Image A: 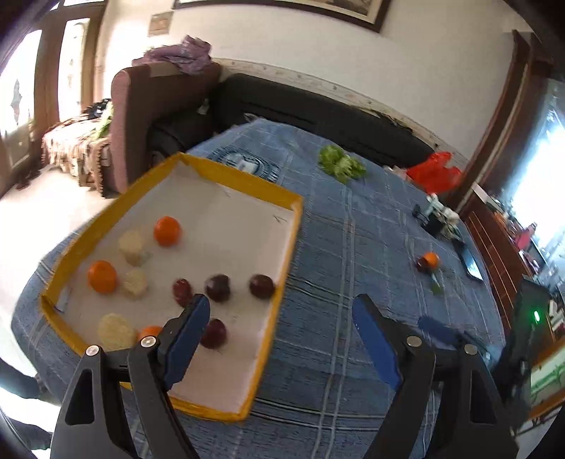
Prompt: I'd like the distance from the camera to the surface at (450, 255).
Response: 426 millimetres or so.

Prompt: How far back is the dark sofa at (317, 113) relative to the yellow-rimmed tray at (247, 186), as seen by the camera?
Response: It's 995 millimetres farther away.

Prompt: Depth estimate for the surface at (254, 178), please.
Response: It's 335 millimetres away.

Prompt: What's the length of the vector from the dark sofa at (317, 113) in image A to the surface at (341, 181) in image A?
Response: The distance is about 1125 millimetres.

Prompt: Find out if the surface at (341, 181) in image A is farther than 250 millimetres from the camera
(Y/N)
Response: Y

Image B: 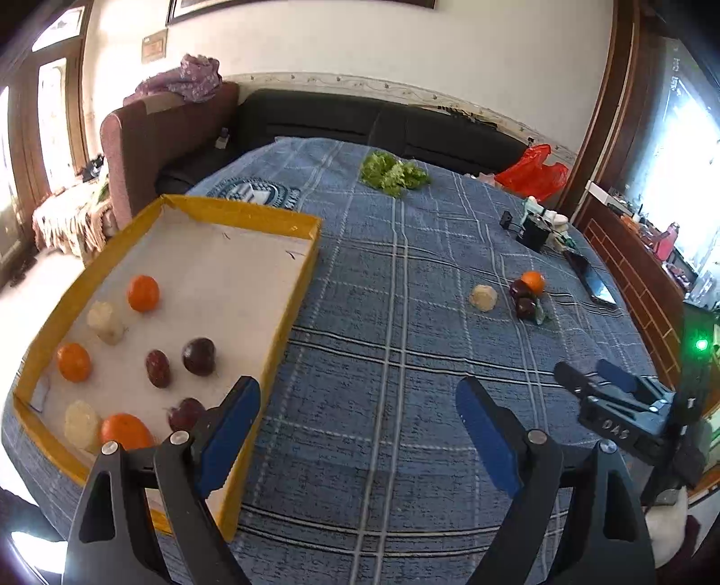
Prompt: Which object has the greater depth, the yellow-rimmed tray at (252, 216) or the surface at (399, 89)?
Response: the surface at (399, 89)

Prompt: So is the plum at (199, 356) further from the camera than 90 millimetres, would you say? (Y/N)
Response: Y

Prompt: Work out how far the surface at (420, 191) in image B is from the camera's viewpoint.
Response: I'd estimate 510 millimetres.

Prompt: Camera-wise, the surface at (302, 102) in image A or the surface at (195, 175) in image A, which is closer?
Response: The surface at (195, 175) in image A.

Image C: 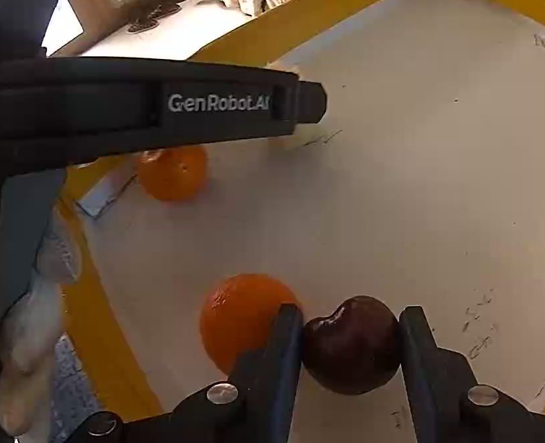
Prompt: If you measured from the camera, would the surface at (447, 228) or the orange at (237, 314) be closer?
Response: The orange at (237, 314) is closer.

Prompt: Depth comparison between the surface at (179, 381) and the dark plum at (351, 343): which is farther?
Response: The surface at (179, 381), it's more distant.

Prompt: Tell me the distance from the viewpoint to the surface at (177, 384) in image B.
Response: 174 millimetres.

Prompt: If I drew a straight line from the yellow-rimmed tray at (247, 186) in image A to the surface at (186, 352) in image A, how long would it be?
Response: 301 millimetres or so.

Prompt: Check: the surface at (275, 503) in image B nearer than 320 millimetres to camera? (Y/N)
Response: Y

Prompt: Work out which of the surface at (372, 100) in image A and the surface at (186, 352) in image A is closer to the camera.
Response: The surface at (186, 352) in image A is nearer.

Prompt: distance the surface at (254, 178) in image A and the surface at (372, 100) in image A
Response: 1595 millimetres

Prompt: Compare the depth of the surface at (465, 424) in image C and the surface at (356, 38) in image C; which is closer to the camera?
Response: The surface at (465, 424) in image C, it seems.

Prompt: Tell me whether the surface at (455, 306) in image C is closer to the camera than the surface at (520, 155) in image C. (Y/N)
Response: Y

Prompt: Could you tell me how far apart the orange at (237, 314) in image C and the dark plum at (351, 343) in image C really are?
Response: roughly 41 millimetres

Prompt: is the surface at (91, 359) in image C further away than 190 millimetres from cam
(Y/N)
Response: N

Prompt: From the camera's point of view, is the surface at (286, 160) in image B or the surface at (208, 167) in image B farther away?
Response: The surface at (208, 167) in image B is further.

